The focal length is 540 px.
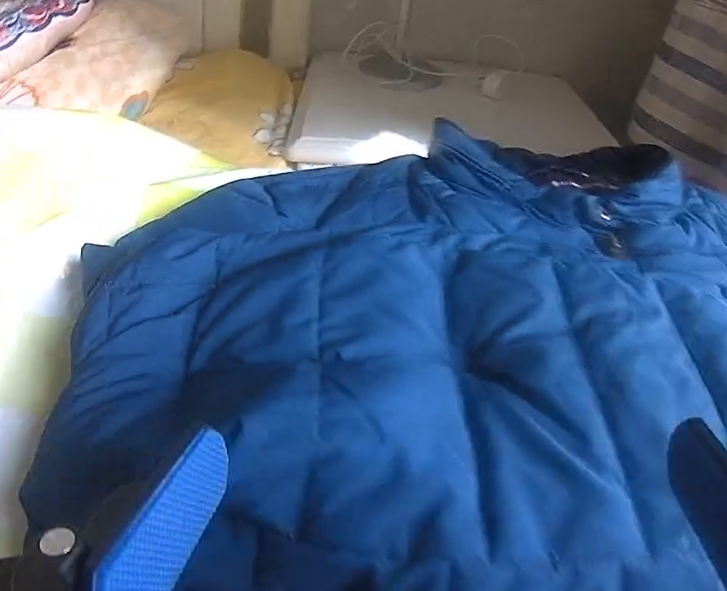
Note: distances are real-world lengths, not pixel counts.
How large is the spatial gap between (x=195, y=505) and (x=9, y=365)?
0.561 feet

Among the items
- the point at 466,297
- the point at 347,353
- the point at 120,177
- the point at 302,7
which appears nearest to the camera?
the point at 347,353

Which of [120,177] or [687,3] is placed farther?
[687,3]

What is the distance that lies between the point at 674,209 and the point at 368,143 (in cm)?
44.9

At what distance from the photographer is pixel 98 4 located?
75.3 cm

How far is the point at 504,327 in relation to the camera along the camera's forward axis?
0.19 m

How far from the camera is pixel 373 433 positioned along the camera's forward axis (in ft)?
0.50

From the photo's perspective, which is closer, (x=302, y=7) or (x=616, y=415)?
(x=616, y=415)

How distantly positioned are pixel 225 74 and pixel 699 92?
0.74 m

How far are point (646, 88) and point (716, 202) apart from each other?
561 millimetres

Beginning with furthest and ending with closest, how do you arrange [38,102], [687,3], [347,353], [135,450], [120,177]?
1. [687,3]
2. [38,102]
3. [120,177]
4. [347,353]
5. [135,450]

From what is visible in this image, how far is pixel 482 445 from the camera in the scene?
154mm

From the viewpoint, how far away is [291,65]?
35.47 inches

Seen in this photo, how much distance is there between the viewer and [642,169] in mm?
334

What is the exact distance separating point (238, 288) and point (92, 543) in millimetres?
139

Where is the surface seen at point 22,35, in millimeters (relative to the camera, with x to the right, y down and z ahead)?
(-485, -341, 568)

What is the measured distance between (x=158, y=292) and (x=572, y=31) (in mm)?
977

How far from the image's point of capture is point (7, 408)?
194 mm

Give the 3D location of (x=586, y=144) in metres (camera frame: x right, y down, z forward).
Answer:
(0.335, -0.232, 0.752)

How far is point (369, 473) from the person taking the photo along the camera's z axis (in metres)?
0.14

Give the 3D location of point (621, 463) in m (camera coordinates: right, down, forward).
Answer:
(0.077, 0.052, 0.145)

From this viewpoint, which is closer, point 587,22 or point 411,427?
point 411,427

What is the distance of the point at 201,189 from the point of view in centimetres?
31.7
